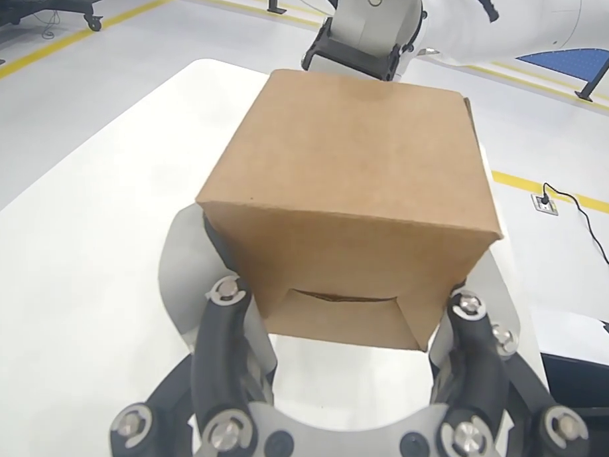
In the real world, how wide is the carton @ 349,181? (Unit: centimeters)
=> around 8.1 centimeters
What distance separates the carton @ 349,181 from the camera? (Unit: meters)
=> around 0.089 meters
